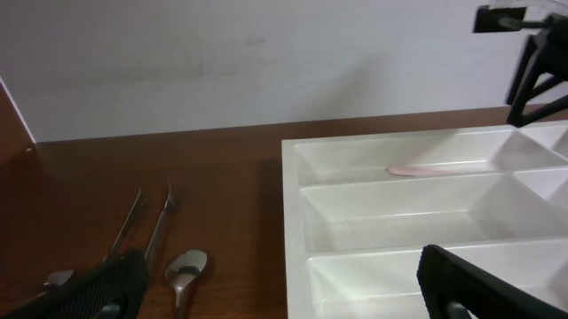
Query: From where the fingers are now, what move reaches the spoon located at (186, 267)? Give all three directions.
Result: 10.4 centimetres left, 16.3 centimetres down and 15.2 centimetres forward to reach the spoon located at (186, 267).
